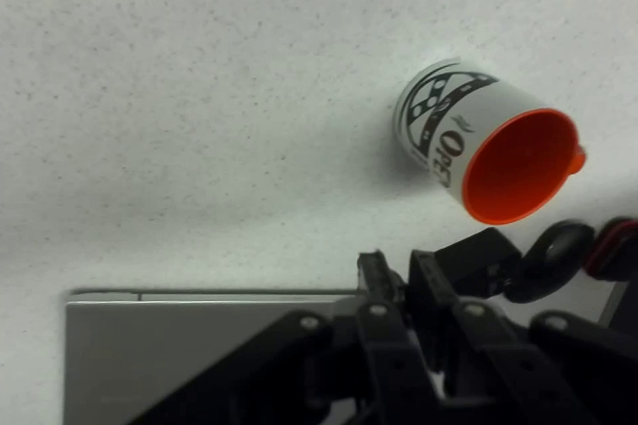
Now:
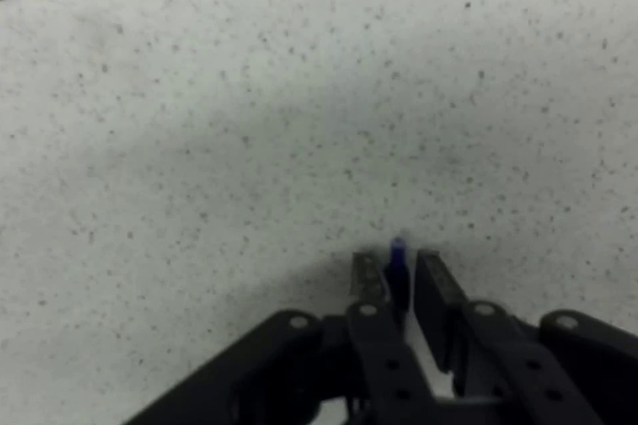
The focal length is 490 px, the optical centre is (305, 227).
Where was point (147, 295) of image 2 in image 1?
[66, 135]
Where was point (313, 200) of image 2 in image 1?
[171, 82]
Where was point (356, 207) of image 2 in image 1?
[196, 88]
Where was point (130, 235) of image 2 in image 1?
[56, 96]
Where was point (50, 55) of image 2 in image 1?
out of view
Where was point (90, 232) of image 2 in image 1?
[29, 92]
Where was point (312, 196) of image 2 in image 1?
[170, 79]
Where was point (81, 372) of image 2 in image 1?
[18, 185]
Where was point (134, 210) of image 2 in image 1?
[60, 80]
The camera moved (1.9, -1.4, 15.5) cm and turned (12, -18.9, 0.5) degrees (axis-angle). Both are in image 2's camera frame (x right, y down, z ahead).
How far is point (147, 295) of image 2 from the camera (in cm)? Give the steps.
In image 1: (66, 135)
Lens distortion: small
Without the rotation = (66, 135) rotated by (-12, 18.9, -0.5) degrees = (246, 244)
Shift in x = 246 - 147 = 99 px
Pixels from centre = 246 - 305 = -59 px
Depth = (focal length * move right - pixels from centre * move ahead) / shift = (490 * 1.9 - (-59) * 15.5) / 99 = (931 - (-914.5)) / 99 = 1845.5 / 99 = 18.6 cm
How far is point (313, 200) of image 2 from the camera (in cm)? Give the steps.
In image 1: (171, 82)
Lens distortion: small
Without the rotation = (171, 82) rotated by (-12, 18.9, -0.5) degrees = (338, 193)
Shift in x = 338 - 313 = 25 px
Pixels from centre = 338 - 305 = 33 px
Depth = (focal length * move right - pixels from centre * move ahead) / shift = (490 * 1.9 - 33 * 15.5) / 25 = (931 - 511.5) / 25 = 419.5 / 25 = 16.8 cm
